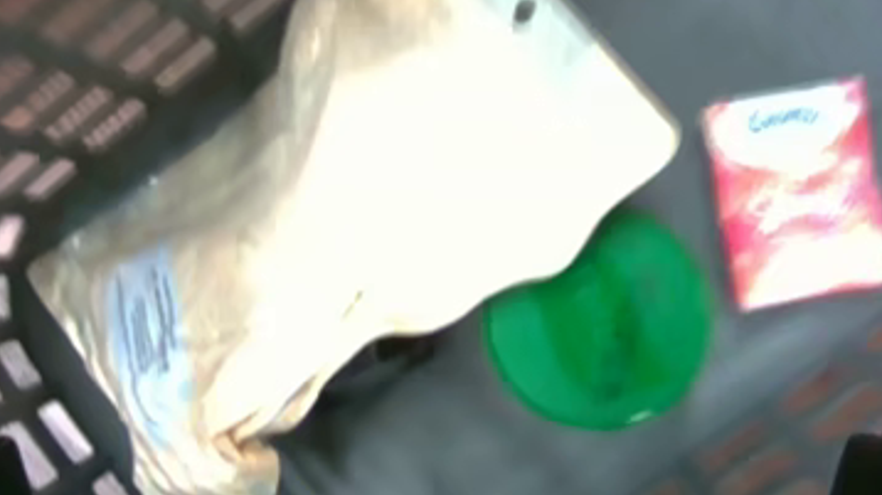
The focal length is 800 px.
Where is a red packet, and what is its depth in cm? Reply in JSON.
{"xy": [804, 217], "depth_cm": 27.5}
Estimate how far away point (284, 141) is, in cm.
29.3
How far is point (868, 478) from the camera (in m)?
0.09
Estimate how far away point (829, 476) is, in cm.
23.8
